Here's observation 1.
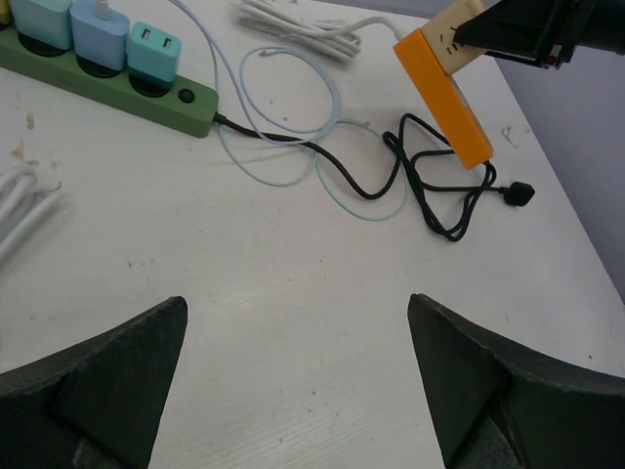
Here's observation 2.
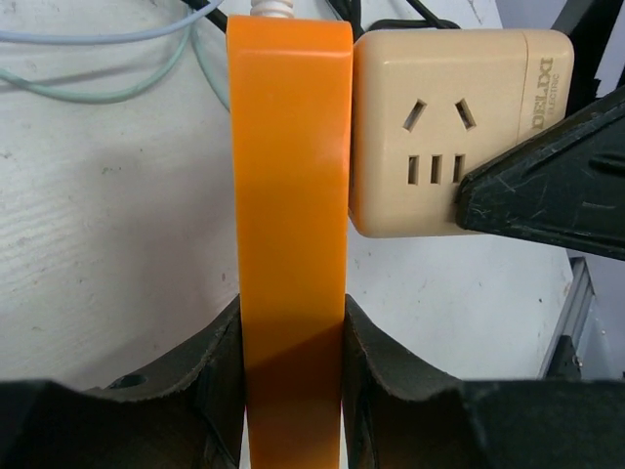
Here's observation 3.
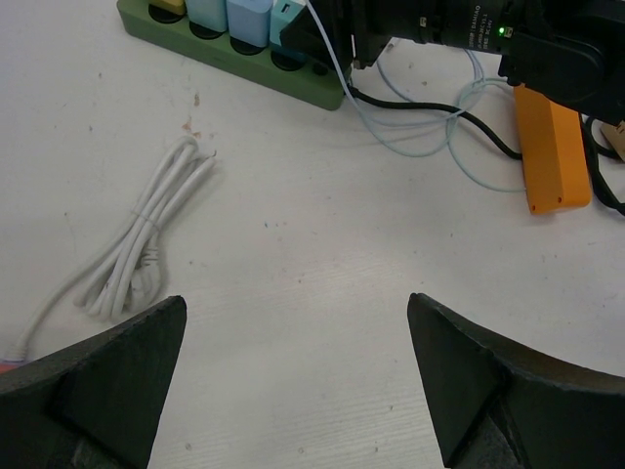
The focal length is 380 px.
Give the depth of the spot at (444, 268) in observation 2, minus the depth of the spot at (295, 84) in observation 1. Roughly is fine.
-15 cm
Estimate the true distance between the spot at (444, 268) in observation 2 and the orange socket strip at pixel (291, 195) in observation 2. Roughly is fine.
approximately 27 cm
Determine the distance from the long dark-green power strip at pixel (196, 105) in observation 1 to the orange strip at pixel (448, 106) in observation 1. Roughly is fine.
approximately 26 cm
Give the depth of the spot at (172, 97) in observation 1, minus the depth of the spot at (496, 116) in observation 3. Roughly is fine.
-6 cm
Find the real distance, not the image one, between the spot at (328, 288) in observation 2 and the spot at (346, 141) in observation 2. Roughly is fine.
approximately 4 cm
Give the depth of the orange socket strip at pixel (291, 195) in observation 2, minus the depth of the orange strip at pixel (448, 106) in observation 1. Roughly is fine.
-29 cm
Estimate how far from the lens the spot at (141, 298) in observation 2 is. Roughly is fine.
approximately 16 cm
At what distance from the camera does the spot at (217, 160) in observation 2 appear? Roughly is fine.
approximately 19 cm
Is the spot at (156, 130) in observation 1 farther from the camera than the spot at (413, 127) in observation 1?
no
